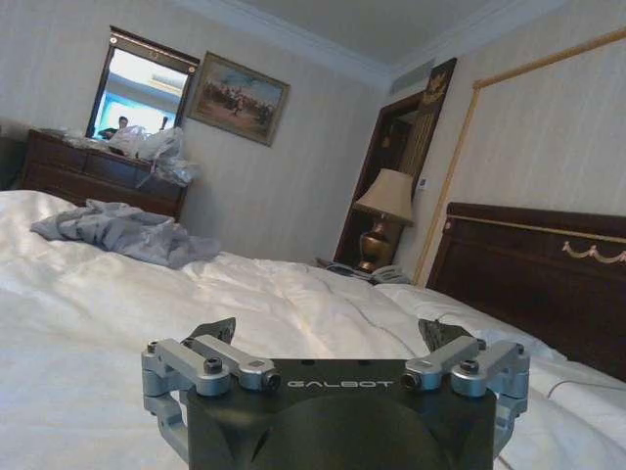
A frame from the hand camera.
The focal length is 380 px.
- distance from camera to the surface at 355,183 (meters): 3.98
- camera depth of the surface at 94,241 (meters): 1.12
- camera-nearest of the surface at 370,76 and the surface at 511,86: surface at 511,86
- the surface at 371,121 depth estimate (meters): 3.93
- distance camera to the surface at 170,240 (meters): 1.30
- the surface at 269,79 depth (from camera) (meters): 3.62
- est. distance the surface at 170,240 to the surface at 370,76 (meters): 3.23
